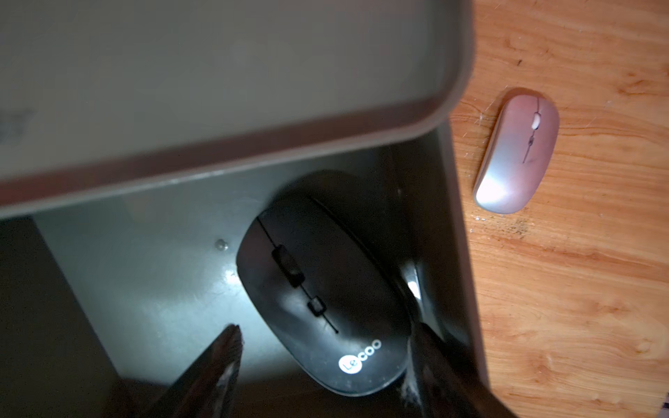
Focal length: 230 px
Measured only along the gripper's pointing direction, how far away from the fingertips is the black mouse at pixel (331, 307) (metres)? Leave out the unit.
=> 0.006
